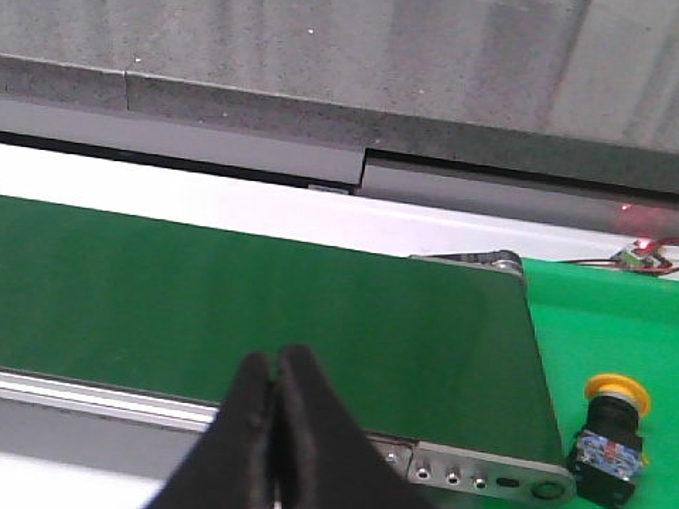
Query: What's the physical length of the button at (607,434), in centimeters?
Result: My estimate is 8.1 cm.
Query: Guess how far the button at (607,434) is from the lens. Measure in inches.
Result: It's roughly 16.2 in from the lens.
